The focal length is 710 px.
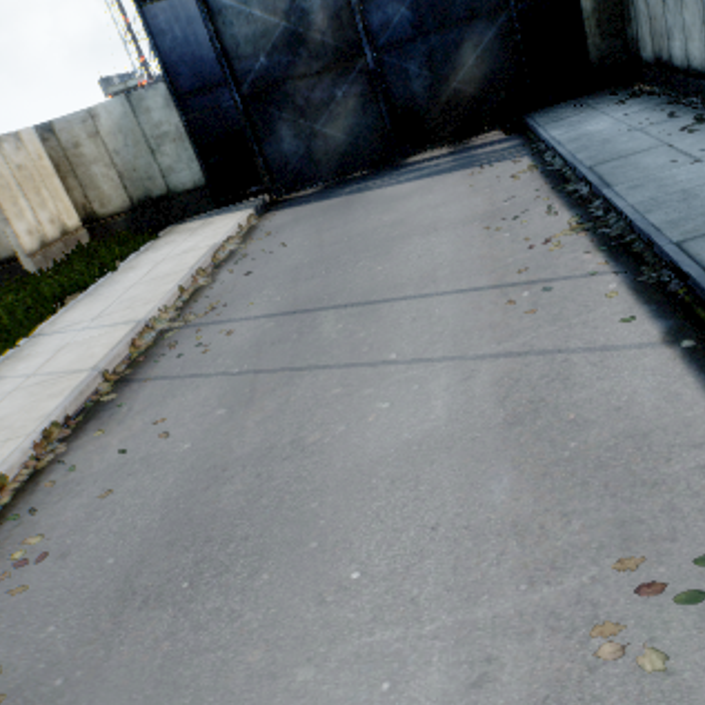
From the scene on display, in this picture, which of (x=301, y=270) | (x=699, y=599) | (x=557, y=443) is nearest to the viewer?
(x=699, y=599)

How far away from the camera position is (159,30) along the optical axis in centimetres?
1987

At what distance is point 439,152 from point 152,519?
15583mm

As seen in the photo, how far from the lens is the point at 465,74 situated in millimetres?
19523

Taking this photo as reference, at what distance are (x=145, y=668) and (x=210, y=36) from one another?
18549mm

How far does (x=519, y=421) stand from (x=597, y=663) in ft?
8.44

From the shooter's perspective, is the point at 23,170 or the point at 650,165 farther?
the point at 23,170

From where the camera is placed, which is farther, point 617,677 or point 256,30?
point 256,30

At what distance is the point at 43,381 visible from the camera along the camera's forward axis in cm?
1080

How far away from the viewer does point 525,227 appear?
1075cm

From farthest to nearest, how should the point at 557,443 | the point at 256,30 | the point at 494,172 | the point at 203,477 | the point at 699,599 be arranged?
the point at 256,30
the point at 494,172
the point at 203,477
the point at 557,443
the point at 699,599

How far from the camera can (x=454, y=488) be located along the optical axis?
5.28 metres

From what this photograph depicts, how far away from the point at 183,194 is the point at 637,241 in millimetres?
15769

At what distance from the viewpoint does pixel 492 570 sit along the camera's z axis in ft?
14.3

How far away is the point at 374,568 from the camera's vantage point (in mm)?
4753

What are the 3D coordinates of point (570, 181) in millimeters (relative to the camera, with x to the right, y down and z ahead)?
(3858, -2977, 12428)

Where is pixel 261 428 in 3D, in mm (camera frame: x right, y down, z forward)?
(-913, 795, 7369)

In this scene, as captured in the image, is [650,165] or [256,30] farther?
[256,30]

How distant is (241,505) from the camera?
6.09m

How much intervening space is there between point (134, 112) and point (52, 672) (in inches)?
733

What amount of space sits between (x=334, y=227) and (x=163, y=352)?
18.1 feet

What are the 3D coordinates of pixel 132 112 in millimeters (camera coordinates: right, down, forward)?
(-6052, -6637, 20809)

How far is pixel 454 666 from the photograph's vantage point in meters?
3.78
